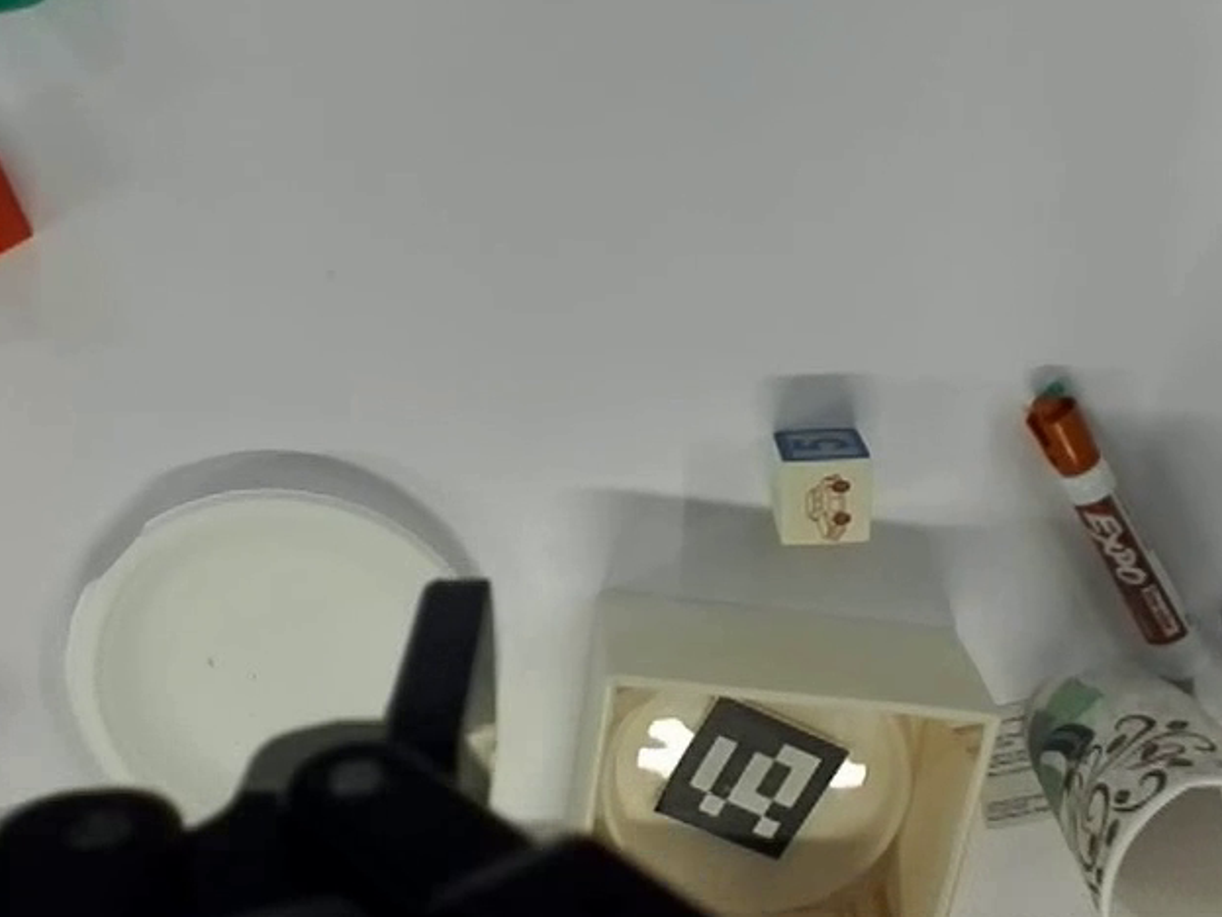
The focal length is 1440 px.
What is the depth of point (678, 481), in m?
0.51
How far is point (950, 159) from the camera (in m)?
0.47
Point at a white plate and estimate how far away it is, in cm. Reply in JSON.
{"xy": [243, 620], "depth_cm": 51.8}
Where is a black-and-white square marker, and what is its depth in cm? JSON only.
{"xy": [756, 767], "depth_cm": 54.2}
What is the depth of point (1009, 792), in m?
0.55
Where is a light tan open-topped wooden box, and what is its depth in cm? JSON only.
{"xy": [845, 812], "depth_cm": 55.0}
